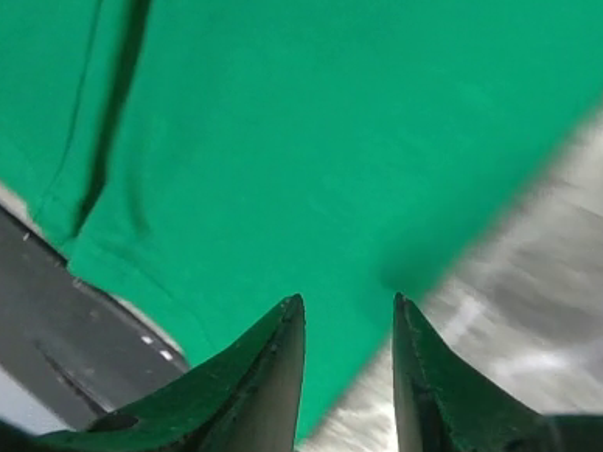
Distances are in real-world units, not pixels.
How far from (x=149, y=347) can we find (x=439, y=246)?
0.16 meters

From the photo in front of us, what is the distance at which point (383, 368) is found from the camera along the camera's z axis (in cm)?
20.2

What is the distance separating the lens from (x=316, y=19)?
0.15m

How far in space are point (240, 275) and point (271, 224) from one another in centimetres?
2.9

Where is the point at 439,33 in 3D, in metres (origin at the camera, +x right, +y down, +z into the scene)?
(0.032, -0.044, 0.138)

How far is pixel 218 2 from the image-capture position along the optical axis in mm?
168

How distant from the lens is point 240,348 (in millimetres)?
109

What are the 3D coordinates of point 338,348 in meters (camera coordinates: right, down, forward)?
(0.013, 0.041, 0.205)

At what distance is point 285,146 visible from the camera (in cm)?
17.8

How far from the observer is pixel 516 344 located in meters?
0.17

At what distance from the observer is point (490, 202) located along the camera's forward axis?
151mm

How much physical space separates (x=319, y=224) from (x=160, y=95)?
6.5 centimetres

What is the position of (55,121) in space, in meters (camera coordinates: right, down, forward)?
(-0.089, -0.038, 0.233)

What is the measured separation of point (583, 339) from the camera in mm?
154

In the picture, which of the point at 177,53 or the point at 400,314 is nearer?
the point at 400,314

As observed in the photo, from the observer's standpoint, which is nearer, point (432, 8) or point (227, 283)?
point (432, 8)

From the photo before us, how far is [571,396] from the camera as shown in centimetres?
16.5

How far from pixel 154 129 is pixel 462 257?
0.11m

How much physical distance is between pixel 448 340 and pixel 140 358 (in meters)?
0.16

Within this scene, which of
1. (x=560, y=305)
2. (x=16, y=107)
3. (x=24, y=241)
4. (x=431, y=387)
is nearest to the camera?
(x=431, y=387)

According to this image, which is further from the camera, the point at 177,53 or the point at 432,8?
the point at 177,53

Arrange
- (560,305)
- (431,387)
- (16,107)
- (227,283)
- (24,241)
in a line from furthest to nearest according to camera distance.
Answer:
(24,241) → (16,107) → (227,283) → (560,305) → (431,387)

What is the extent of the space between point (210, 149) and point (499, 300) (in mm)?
99
